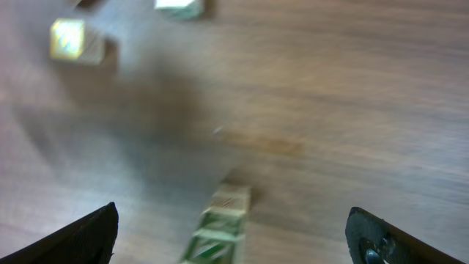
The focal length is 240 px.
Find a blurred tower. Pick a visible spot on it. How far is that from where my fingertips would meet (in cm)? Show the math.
Where the fingertips would meet: at (231, 219), depth ~ 9.5 cm
Blurred tower: at (220, 227), depth ~ 16.3 cm
Ahead = object depth - fingertip depth = 16.3 - 9.5 = 6.8 cm
Right of the fingertips ~ -0.8 cm
Down from the fingertips ~ 3.1 cm
Distance = sqrt(ahead**2 + right**2 + down**2) = sqrt(6.8**2 + (-0.8)**2 + 3.1**2) = 7.5 cm
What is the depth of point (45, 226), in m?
0.28
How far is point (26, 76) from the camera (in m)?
0.26
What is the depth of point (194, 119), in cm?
23.9
